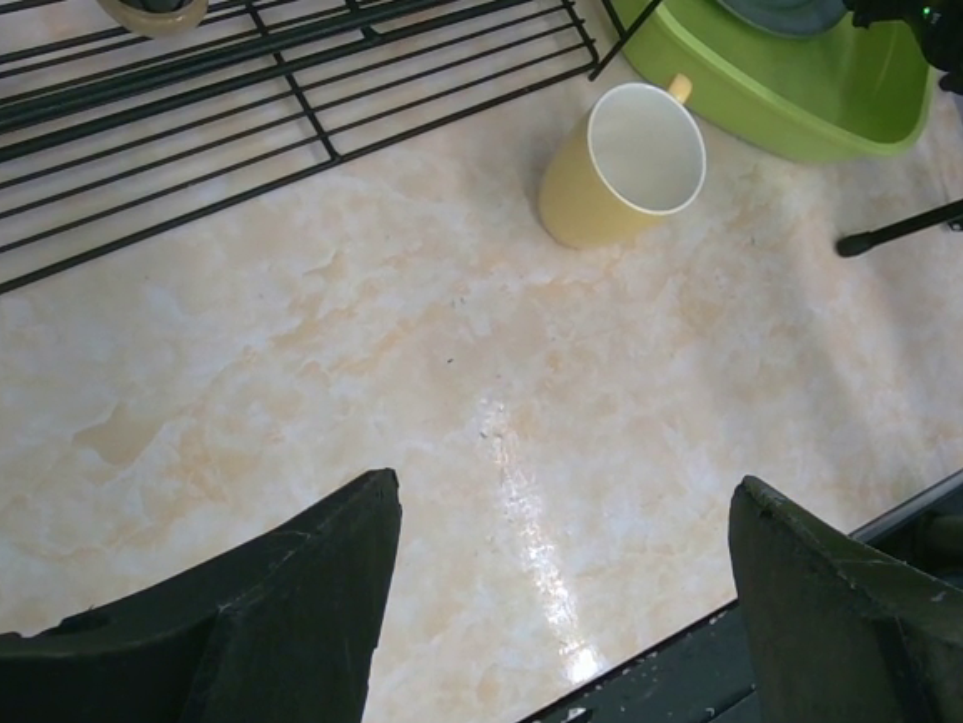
Answer: to be horizontally centred in the photo, the yellow mug moves left.
In camera directions, the lime-green tub at pixel <773, 99> must be moved to the yellow mug at pixel <641, 116> by 0.099 metres to the left, 0.036 metres down and 0.059 metres back.
